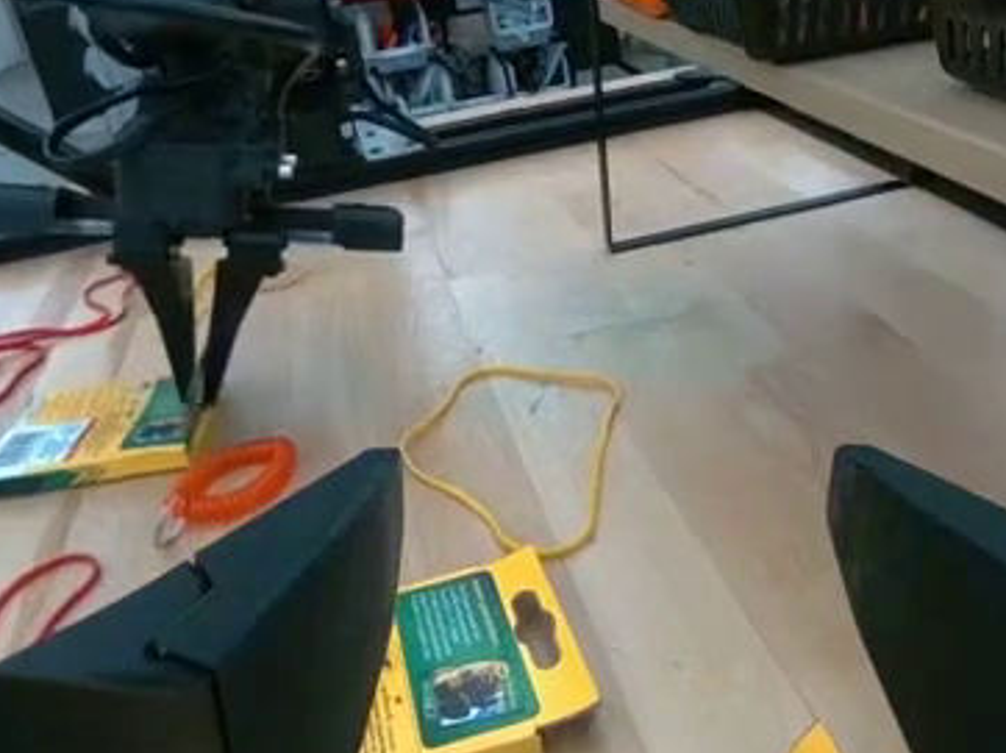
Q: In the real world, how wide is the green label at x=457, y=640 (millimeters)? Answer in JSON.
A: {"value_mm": 33}
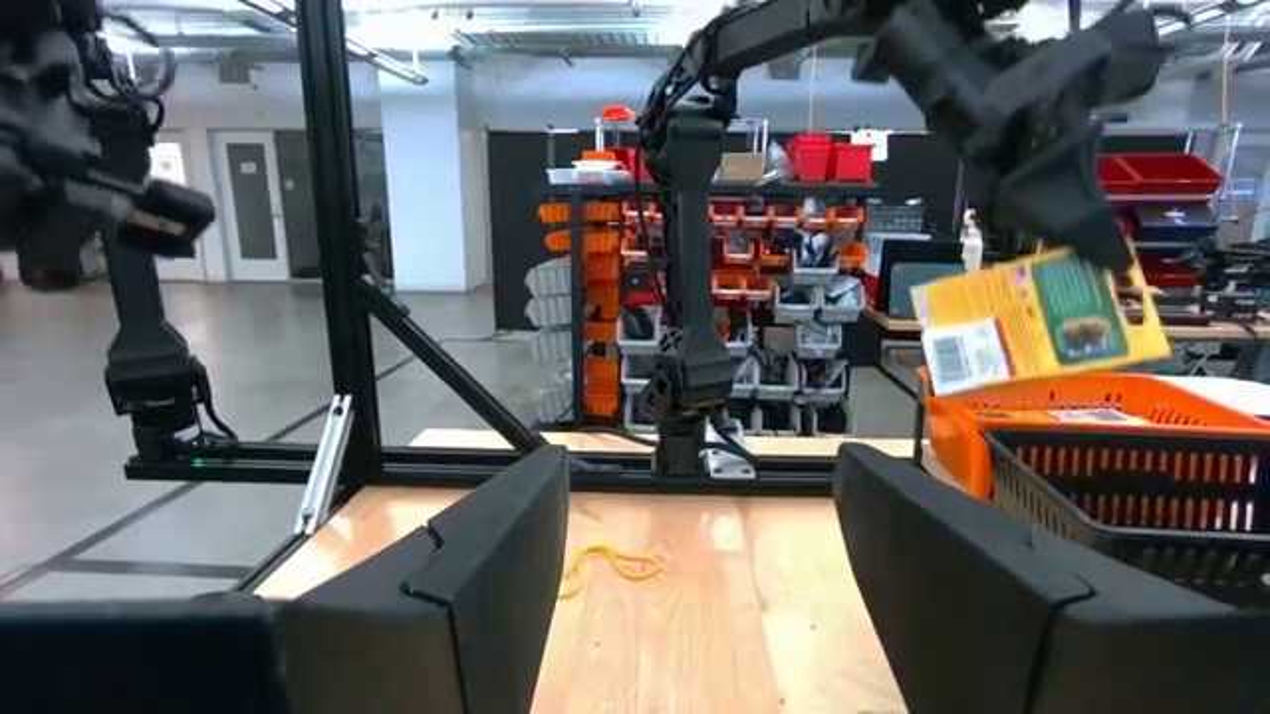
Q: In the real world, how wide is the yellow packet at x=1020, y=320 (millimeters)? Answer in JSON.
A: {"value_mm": 69}
